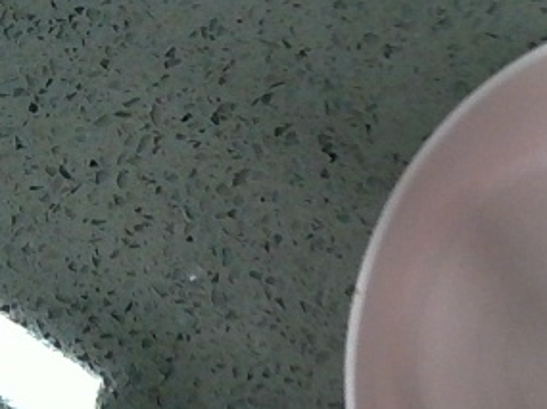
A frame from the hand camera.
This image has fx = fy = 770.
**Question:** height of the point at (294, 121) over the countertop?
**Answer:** 0.000 m

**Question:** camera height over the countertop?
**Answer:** 0.159 m

